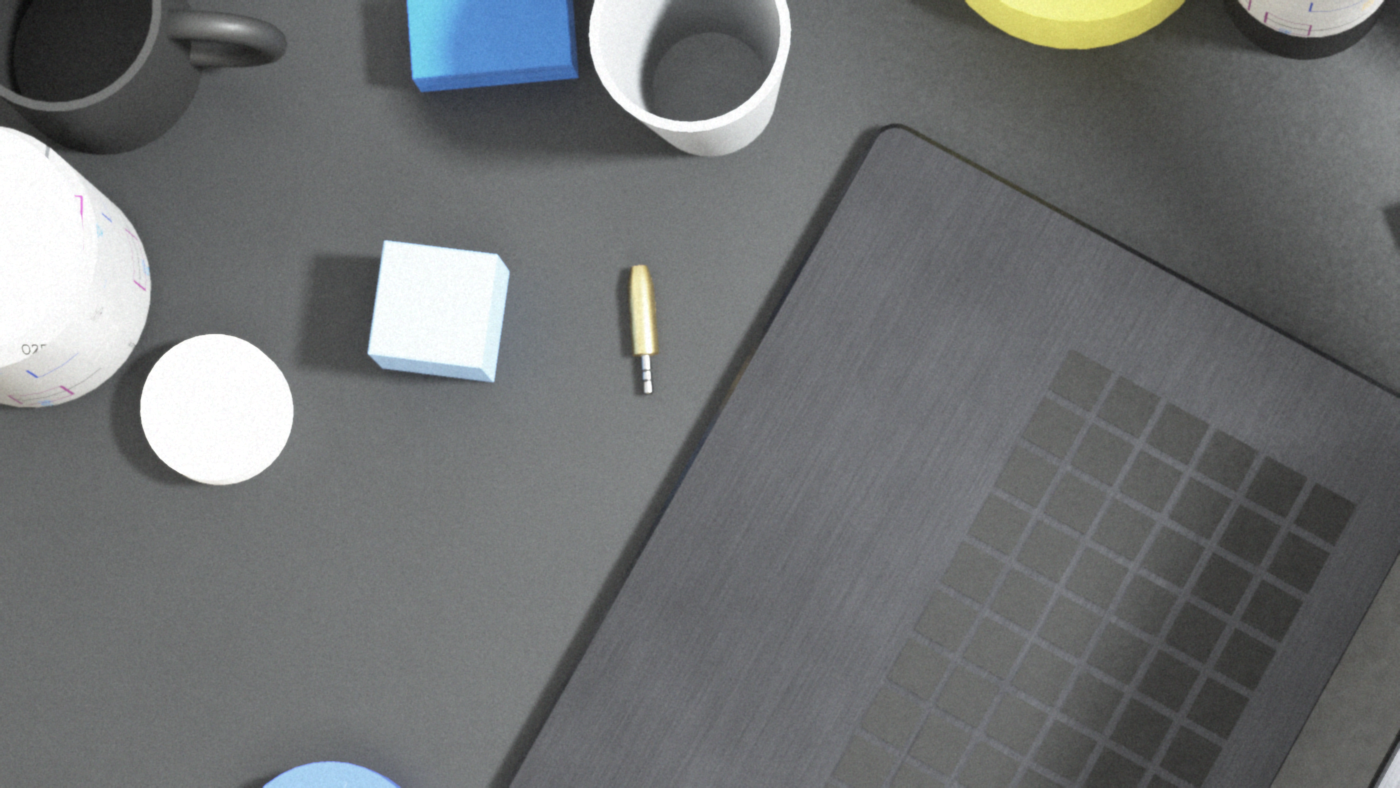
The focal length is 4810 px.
Q: I want to know how far the spot at x=23, y=140 is from the camera. Give it in meters. No need to be exact. Format: JSON
A: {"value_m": 1.6}
Q: depth from camera for the mug at x=104, y=51
Give it in meters. No need to be exact. Format: JSON
A: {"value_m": 1.7}
Q: What's the depth of the block at x=438, y=311 in this frame? Give it in meters. No need to be exact. Format: JSON
A: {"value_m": 1.6}
Q: Camera distance of the cap at x=216, y=409? Give it in meters. No need to be exact. Format: JSON
A: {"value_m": 1.7}
Q: Any idea how far the cap at x=216, y=409 is from the cup at x=693, y=66? Give it in meters. No need to be exact. Format: JSON
A: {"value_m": 0.2}
Q: please estimate depth for the cup at x=693, y=66
Give it in meters. No need to be exact. Format: JSON
A: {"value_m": 1.7}
